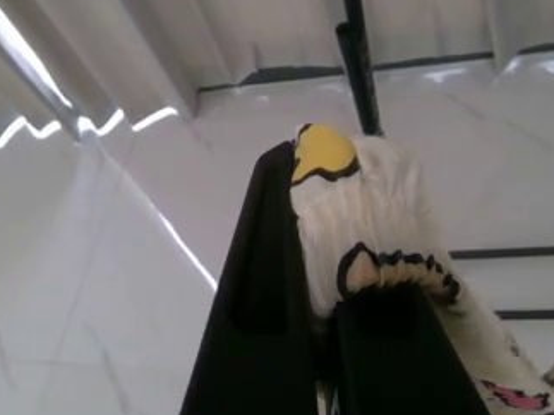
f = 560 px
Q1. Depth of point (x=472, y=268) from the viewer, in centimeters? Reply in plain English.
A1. From where the picture was taken, point (x=472, y=268) is about 123.6 centimeters away.

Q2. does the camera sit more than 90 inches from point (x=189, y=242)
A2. no

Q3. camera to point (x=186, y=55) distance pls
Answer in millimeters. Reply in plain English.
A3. From the viewpoint of this photo, point (x=186, y=55) is 1673 millimeters away.

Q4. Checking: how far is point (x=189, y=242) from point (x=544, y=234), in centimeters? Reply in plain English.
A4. A straight line from point (x=189, y=242) to point (x=544, y=234) would be 84.9 centimeters long.

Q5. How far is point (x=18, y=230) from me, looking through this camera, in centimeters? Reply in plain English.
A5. Along the camera's viewing axis, point (x=18, y=230) is 165.2 centimeters out.

